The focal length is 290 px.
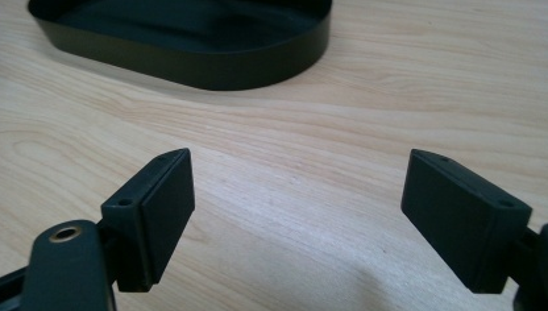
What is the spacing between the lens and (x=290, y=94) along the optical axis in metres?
0.199

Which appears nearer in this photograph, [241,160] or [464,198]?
[464,198]

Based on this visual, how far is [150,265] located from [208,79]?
0.154 m

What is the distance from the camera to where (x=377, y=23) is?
0.260 m

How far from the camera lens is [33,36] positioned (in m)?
0.287

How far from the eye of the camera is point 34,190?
15.8 cm

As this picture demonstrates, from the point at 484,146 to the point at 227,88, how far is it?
0.163 m

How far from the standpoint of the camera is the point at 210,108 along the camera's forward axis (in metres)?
0.195

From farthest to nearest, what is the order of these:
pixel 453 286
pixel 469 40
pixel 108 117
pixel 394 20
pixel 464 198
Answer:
pixel 394 20 > pixel 469 40 > pixel 108 117 > pixel 453 286 > pixel 464 198

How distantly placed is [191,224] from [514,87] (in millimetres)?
222

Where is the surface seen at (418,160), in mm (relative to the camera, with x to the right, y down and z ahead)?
(45, 1, 89)

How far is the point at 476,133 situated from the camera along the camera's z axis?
16.5 cm

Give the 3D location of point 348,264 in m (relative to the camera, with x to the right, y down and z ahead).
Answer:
(0.032, 0.046, 0.121)

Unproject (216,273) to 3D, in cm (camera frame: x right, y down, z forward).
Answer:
(-2.5, 5.1, 12.3)

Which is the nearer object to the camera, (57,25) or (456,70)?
(456,70)

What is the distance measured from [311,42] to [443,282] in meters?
0.164

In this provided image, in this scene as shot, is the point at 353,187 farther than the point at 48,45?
No

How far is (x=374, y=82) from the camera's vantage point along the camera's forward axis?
20.2 centimetres

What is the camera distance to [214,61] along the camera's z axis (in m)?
0.188

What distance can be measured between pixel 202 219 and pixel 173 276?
28mm

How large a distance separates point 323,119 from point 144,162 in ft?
0.363

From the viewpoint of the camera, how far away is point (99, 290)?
47 mm

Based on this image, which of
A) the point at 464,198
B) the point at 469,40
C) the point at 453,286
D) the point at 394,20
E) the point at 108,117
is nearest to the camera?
the point at 464,198
